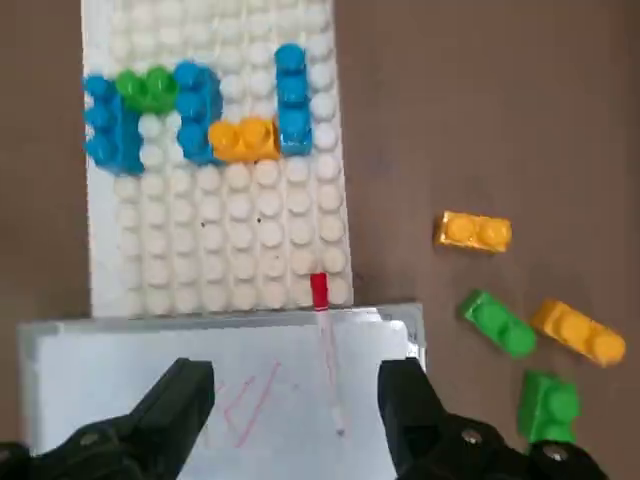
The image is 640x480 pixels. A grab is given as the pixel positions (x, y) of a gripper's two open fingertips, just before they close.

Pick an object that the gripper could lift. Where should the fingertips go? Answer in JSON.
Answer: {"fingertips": [[475, 341], [512, 301]]}

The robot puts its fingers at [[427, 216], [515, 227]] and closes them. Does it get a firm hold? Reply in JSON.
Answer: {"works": true}

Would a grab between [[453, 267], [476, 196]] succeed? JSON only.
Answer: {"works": true}

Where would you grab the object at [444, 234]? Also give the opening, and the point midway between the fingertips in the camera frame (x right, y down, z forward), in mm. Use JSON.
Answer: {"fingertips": [[465, 258], [473, 206]], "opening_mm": 52, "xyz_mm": [144, -12, 381]}

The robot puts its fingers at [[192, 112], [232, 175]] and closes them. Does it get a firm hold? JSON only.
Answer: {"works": false, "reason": "finger_hits_object"}

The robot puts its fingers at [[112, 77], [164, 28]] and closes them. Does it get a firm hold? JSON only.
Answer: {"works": false, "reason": "finger_hits_object"}

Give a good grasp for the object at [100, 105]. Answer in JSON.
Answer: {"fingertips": [[171, 143], [235, 84]]}

